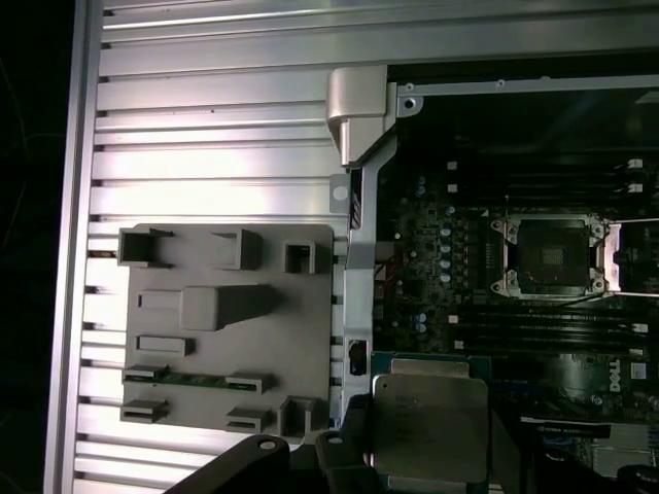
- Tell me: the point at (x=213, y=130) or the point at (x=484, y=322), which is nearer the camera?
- the point at (x=484, y=322)
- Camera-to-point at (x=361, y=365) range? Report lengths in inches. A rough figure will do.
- 9 in
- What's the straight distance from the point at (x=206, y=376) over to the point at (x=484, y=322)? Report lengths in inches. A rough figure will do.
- 10 in
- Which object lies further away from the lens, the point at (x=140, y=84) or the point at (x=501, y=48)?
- the point at (x=140, y=84)
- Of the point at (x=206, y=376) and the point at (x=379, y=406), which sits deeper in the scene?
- the point at (x=206, y=376)
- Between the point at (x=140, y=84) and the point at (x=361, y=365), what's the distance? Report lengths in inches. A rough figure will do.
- 16 in
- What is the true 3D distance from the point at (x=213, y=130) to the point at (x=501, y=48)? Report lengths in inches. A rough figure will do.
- 12 in
